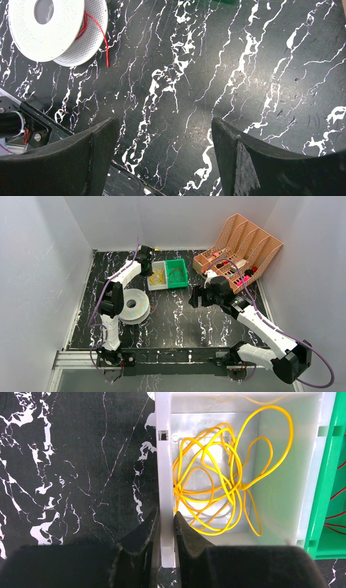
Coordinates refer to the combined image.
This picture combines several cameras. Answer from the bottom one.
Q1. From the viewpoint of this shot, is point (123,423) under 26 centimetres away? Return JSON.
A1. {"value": true}

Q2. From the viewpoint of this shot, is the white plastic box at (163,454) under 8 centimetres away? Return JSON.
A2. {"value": false}

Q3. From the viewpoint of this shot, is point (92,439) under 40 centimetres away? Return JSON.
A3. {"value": true}

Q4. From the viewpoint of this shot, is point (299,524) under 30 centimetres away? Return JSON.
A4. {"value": true}

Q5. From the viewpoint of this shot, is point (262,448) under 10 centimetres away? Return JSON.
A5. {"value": false}

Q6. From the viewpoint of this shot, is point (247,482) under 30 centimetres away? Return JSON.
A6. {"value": true}

